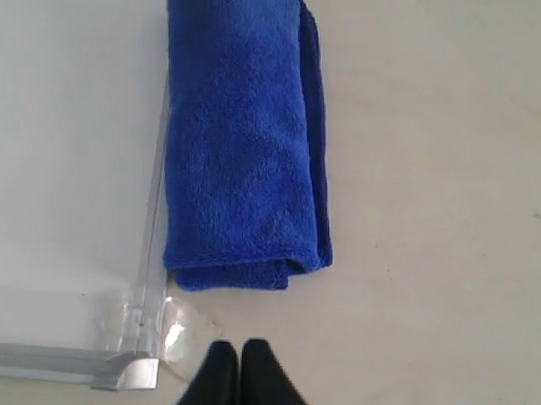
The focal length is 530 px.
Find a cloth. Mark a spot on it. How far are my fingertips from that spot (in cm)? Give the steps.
Where the fingertips would meet: at (241, 378), depth ≈ 12.0 cm
Cloth: at (246, 177), depth ≈ 23.9 cm
Ahead = object depth - fingertip depth = 23.9 - 12.0 = 11.9 cm
Right of the fingertips ≈ 0.2 cm
Down from the fingertips ≈ -5.9 cm
Straight-line distance = sqrt(ahead^2 + right^2 + down^2) = sqrt(11.9^2 + 0.2^2 + (-5.9)^2) = 13.3 cm
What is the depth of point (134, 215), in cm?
26.8
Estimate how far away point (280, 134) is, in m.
0.247
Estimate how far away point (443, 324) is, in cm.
26.9
